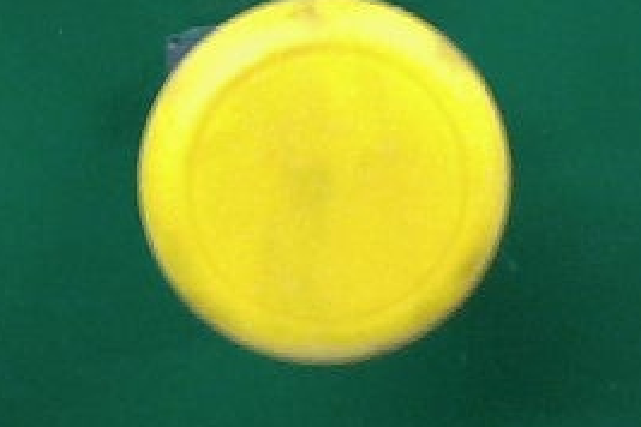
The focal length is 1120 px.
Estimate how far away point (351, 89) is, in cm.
14.5
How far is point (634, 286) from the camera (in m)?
0.192
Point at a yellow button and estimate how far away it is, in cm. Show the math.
Pixel: (322, 173)
Opposite edges: (138, 178), (510, 178)
Size in the image = 510 − 138 = 372 px
Real size ≈ 5.0 cm
Distance = focal length × real size ÷ size in the image = 1120 × 5.0 ÷ 372 = 15.1 cm
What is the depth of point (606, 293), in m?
0.192
